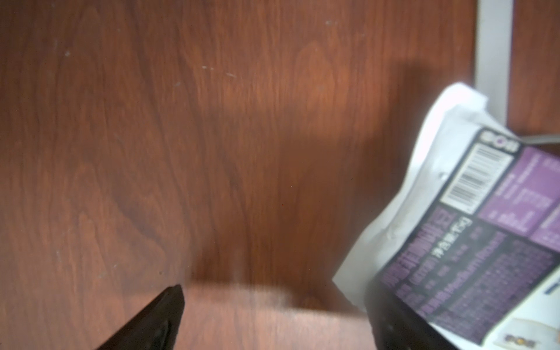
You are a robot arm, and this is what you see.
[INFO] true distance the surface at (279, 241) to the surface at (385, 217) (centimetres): 5.0
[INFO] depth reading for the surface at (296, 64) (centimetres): 9.0
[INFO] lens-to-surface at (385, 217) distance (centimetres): 8.2
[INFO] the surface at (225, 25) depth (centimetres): 9.1
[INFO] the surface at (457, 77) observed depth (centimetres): 8.5
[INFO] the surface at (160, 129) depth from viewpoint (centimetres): 9.9
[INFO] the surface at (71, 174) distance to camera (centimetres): 10.6
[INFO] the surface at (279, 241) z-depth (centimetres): 10.0
